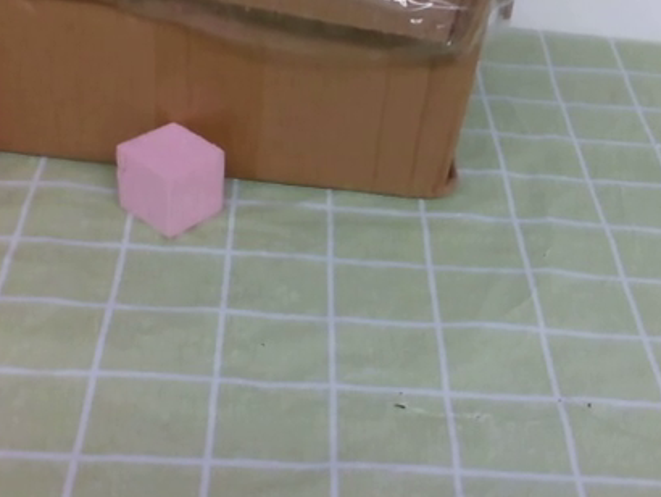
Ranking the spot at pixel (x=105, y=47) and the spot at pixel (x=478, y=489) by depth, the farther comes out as the spot at pixel (x=105, y=47).
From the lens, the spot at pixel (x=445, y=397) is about 0.429 metres away.
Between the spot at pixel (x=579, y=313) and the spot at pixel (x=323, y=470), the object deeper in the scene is the spot at pixel (x=579, y=313).
